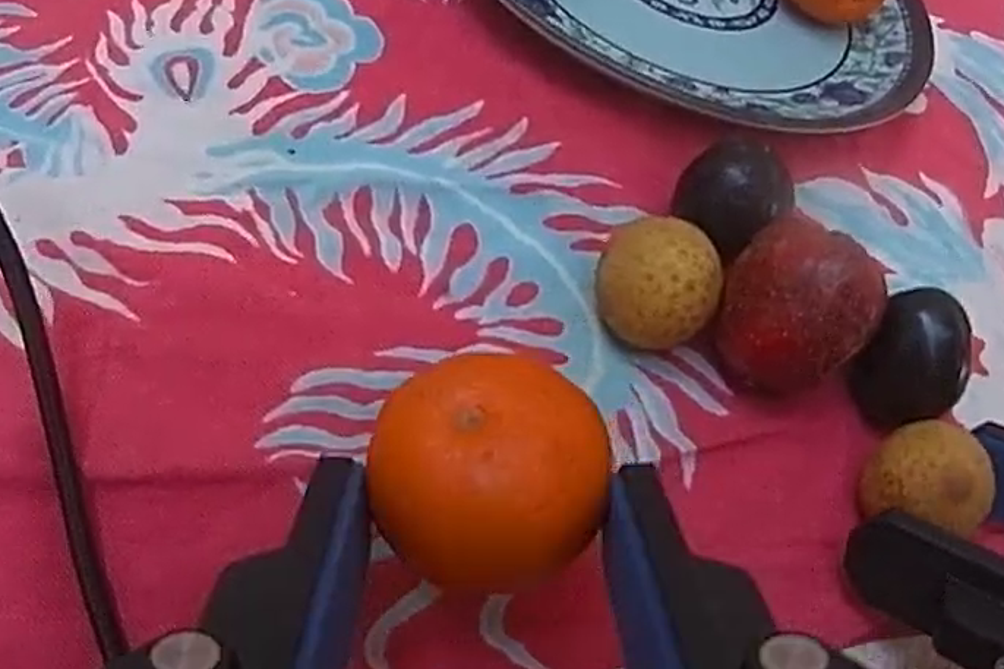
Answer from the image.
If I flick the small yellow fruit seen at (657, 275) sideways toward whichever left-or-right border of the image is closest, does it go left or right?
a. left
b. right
b
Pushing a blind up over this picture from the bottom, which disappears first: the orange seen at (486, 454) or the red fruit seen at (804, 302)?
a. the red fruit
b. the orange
b
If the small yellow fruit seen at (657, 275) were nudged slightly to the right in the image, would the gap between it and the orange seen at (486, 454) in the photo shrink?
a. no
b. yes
a
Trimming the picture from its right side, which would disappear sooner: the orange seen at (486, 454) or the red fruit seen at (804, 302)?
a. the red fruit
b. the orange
a
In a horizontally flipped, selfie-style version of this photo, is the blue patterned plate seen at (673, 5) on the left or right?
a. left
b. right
a
